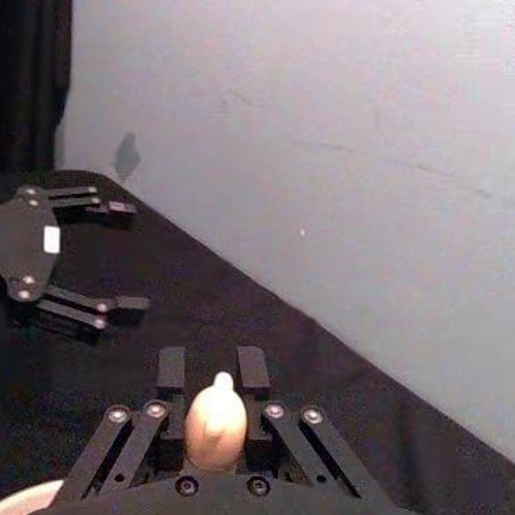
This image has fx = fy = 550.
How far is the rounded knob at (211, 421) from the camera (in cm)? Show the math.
Physical size ≈ 1.6 cm
Endpoints: (184, 421), (247, 421)
Size in pixels = 247 - 184 = 63 px
Distance = focal length · physical size / size in pixels = 550 · 1.6 / 63 = 14.0 cm
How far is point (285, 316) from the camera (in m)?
0.532
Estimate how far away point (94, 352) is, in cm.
44.5
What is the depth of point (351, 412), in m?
0.413
